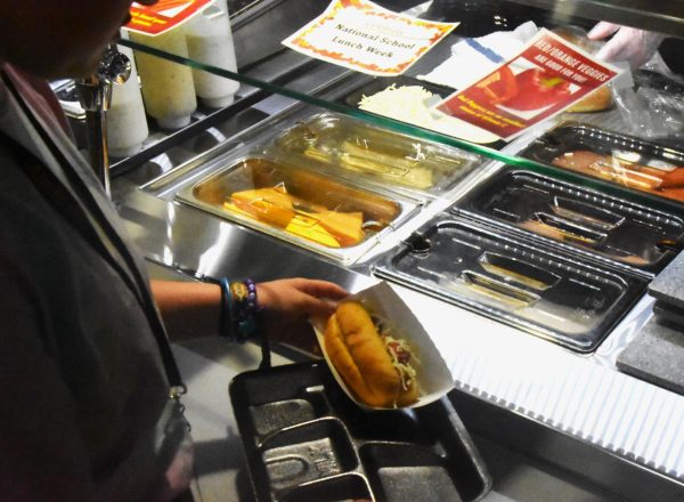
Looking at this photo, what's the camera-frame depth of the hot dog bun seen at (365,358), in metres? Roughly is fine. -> 1.28 metres
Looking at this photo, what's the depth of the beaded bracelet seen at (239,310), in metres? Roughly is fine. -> 1.35 metres
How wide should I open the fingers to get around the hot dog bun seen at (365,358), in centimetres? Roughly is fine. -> 6 centimetres
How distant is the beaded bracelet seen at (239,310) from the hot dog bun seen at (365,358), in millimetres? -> 162 millimetres
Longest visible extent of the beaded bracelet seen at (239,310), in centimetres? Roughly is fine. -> 7 centimetres
